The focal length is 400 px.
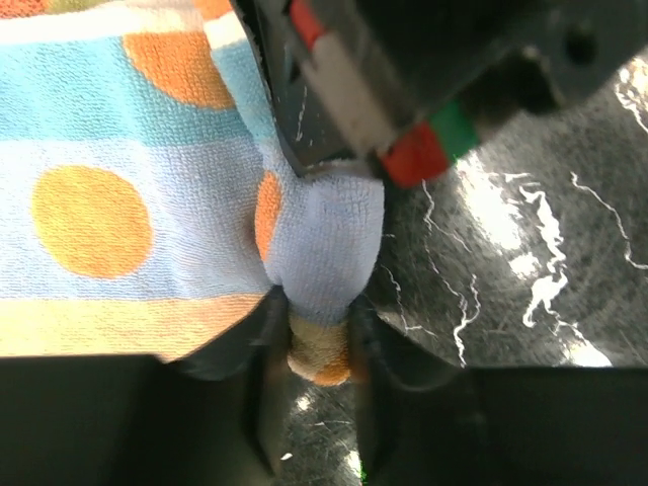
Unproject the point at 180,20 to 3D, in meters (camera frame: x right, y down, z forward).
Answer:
(-0.043, -0.067, 0.115)

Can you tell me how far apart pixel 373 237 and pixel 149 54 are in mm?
87

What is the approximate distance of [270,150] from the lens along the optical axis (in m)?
0.121

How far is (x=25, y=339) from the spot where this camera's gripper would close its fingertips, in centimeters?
11.5

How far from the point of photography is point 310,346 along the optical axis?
132 millimetres

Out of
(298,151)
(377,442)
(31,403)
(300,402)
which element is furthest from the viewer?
(300,402)

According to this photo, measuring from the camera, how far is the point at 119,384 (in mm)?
33

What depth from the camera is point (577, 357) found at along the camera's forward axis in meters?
0.148

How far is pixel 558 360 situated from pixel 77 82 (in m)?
0.195

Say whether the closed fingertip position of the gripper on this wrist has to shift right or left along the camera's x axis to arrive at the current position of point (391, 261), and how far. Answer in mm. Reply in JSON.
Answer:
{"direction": "right", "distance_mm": 26}

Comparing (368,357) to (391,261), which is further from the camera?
(391,261)

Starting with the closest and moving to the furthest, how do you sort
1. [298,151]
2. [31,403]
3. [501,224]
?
[31,403]
[298,151]
[501,224]

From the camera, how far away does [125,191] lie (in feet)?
0.445

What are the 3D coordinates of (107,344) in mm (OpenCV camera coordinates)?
(-84, 38, 150)

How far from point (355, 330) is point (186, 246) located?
0.068m

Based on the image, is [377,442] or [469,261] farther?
[469,261]

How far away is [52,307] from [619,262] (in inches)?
8.12

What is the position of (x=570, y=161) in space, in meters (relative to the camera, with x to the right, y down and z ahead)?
(0.079, -0.028, 0.126)

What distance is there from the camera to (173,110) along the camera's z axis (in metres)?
0.122

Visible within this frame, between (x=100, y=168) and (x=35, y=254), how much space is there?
44 millimetres

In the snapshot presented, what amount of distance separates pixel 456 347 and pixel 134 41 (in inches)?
6.01

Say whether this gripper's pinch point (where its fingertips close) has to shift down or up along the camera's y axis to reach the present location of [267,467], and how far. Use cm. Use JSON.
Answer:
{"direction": "down", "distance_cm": 3.0}

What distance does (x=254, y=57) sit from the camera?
0.293ft

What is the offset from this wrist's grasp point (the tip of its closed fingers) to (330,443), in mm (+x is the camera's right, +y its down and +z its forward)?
(4, 71, 30)

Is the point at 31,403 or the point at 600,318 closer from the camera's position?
the point at 31,403

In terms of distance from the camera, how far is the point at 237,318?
14.7 centimetres

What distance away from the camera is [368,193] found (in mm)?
110
